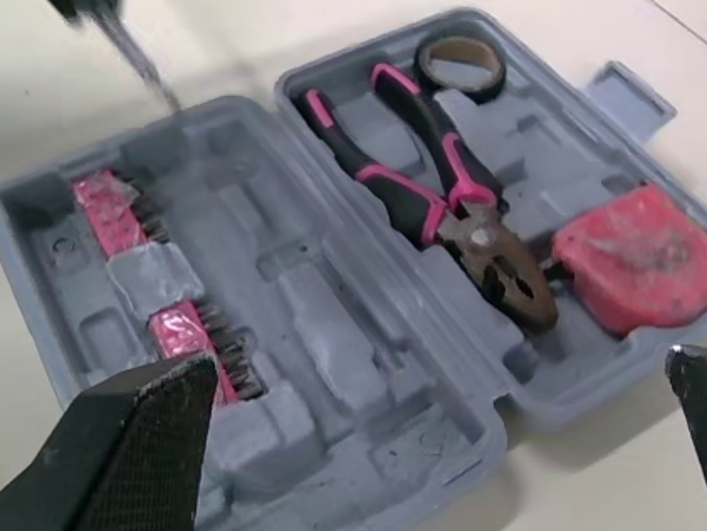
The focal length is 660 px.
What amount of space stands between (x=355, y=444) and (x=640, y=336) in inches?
4.33

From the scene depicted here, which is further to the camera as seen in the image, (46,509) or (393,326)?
(393,326)

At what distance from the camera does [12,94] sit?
0.34 m

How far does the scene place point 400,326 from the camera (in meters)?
0.23

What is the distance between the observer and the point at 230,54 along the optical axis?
1.155 feet

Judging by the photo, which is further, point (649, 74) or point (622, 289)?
point (649, 74)

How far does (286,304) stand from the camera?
9.70 inches

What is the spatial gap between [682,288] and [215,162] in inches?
7.77

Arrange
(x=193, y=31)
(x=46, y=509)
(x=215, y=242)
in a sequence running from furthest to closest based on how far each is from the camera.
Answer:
(x=193, y=31) → (x=215, y=242) → (x=46, y=509)

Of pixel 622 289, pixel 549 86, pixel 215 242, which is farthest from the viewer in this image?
pixel 549 86

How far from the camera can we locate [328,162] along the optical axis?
0.28 meters

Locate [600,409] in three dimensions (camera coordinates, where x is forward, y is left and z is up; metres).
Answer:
(0.229, -0.089, -0.052)

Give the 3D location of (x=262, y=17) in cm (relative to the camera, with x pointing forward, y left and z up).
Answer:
(36.9, 4.9, 13.3)

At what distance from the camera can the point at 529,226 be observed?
265mm

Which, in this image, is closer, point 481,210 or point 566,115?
point 481,210

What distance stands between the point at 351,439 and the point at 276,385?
0.03 meters

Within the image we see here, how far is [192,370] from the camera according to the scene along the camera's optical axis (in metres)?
0.09

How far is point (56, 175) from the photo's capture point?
0.28m

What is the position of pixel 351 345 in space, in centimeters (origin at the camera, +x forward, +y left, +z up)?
(23.3, 0.1, -2.9)

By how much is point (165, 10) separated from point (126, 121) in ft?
0.28

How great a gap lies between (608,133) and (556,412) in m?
0.14

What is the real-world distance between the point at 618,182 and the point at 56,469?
0.870 feet

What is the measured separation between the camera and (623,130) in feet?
0.94
